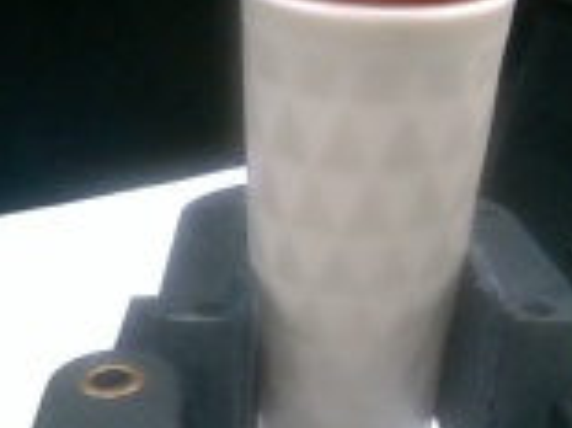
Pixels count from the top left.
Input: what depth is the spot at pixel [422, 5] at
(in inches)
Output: The camera is 2.7 inches from the spot at pixel [422, 5].
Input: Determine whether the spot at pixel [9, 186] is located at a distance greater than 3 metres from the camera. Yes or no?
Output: no
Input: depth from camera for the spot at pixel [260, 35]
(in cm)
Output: Looks like 7.4 centimetres.
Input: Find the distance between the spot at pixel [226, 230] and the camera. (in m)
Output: It's 0.095 metres away.
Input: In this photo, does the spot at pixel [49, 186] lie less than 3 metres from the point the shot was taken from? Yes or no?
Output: yes
